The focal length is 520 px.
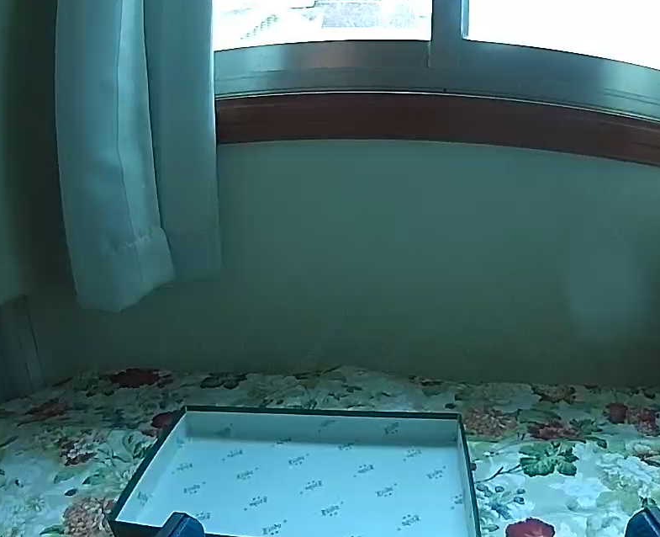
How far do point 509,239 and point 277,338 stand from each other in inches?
15.61

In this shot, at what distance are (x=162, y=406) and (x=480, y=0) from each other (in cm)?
82.4

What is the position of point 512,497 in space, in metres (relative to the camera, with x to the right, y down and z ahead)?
(0.178, 0.223, 0.450)

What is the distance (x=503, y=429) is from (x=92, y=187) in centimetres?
60.4

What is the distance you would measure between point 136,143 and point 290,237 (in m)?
0.28

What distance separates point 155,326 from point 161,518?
1.478 ft

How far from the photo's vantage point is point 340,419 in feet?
1.86

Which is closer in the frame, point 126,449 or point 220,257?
point 126,449

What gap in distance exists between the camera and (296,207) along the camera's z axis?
78.0 centimetres

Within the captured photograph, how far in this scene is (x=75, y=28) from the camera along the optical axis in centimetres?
54.5

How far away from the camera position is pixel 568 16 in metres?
0.76

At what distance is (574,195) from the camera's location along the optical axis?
0.72m

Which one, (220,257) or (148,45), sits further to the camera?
(220,257)

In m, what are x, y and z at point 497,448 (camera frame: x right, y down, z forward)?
(0.187, 0.200, 0.534)

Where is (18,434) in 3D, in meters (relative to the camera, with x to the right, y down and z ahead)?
(-0.447, 0.200, 0.601)

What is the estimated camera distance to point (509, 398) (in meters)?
0.68

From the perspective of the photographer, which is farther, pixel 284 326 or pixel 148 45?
pixel 284 326

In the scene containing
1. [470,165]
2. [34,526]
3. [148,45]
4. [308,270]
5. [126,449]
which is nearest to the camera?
[34,526]

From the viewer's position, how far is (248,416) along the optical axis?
58.5 centimetres

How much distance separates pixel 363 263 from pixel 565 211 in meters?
0.32

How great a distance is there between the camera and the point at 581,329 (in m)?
0.76

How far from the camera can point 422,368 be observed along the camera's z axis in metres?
0.81

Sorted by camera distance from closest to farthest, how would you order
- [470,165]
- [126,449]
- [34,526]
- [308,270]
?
[34,526], [126,449], [470,165], [308,270]
